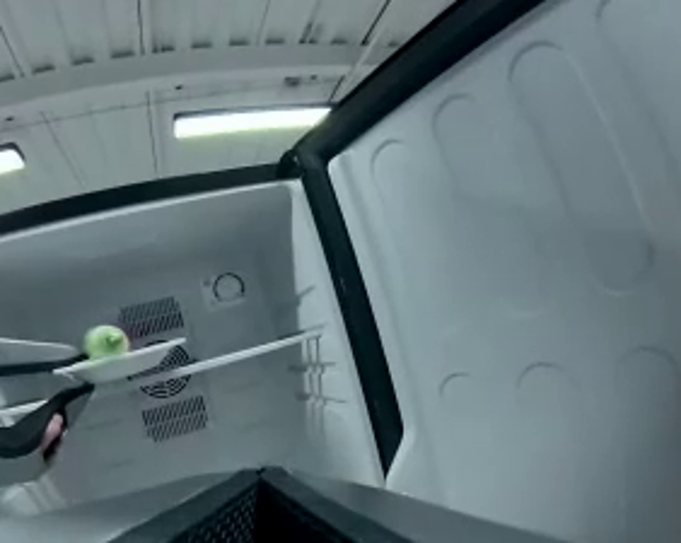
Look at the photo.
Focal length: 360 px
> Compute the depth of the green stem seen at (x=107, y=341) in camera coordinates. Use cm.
22.0
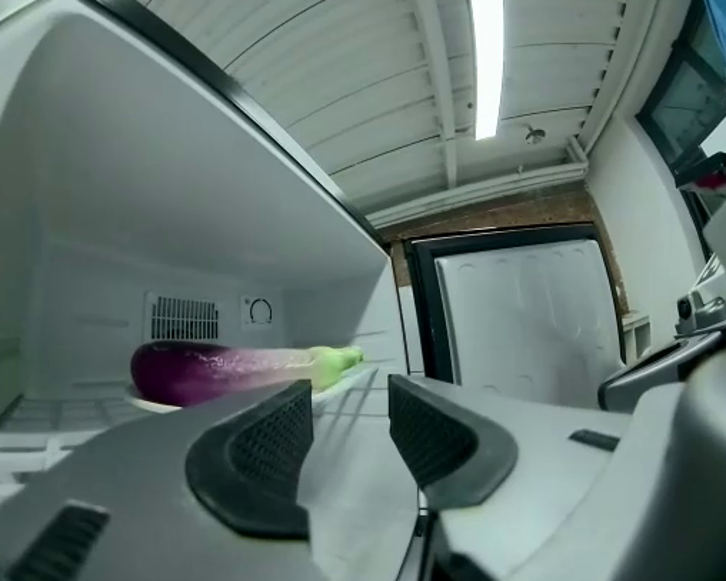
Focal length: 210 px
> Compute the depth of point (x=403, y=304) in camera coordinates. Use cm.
31.2
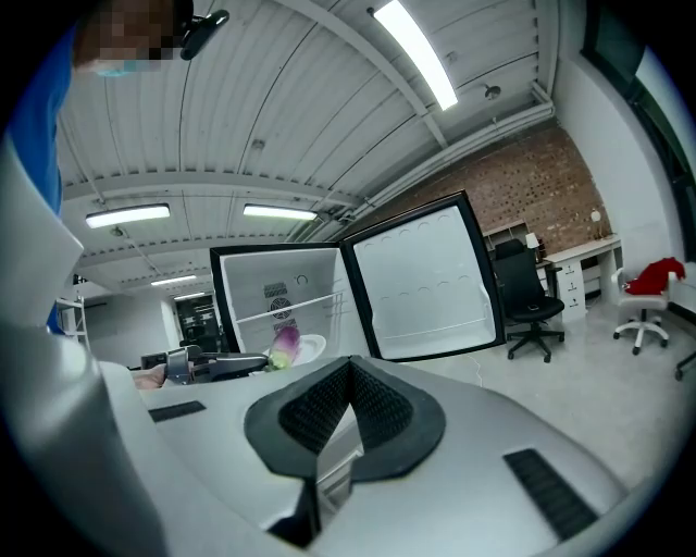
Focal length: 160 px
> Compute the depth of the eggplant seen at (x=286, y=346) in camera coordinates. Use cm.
23.6
